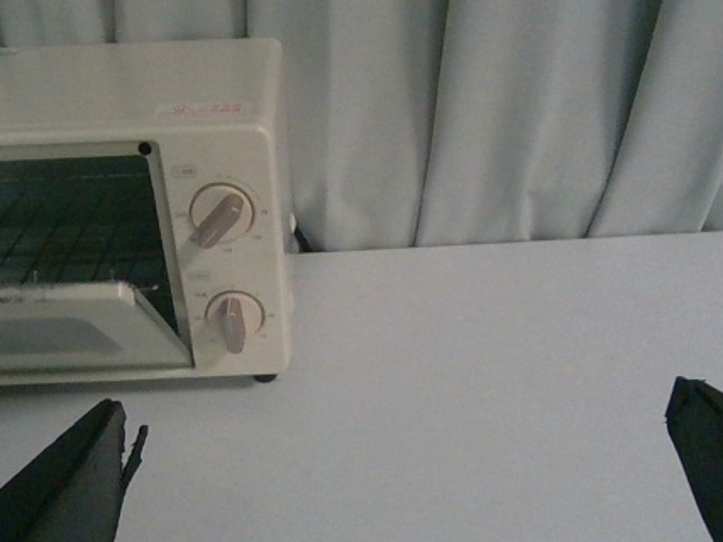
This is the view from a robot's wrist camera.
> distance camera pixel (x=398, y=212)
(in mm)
638 millimetres from the camera.
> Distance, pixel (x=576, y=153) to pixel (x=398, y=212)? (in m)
Estimated: 0.170 metres.
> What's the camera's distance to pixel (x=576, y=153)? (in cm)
Estimated at 62.6 centimetres.
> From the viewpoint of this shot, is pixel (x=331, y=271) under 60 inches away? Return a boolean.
True
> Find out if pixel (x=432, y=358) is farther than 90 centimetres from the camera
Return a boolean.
False
